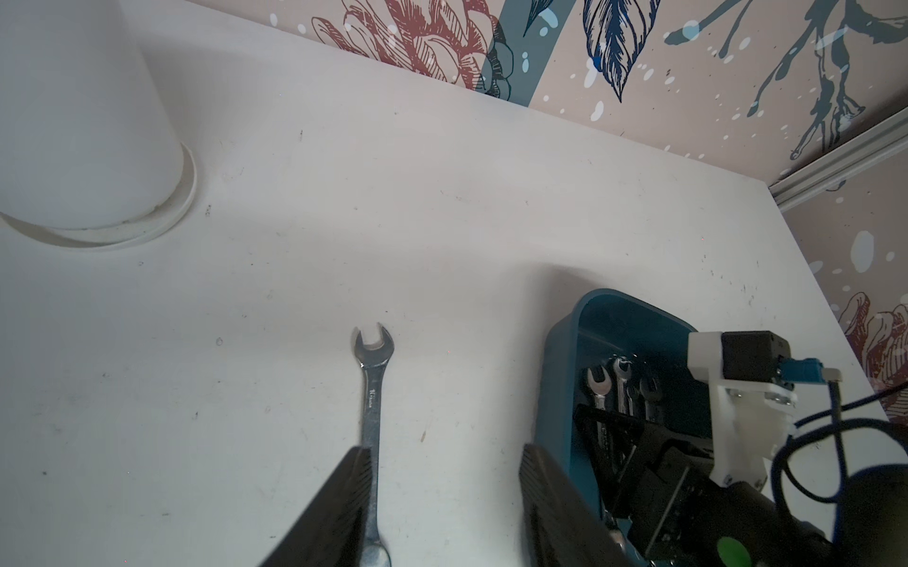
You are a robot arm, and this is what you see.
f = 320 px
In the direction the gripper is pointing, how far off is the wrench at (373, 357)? Roughly 148 millimetres.
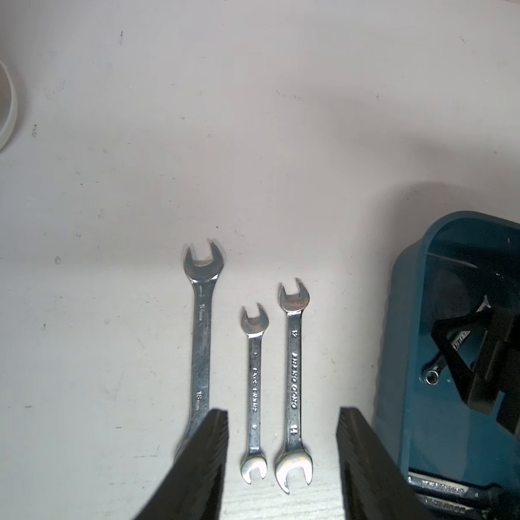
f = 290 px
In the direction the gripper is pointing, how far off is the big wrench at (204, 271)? Roughly 153 millimetres.
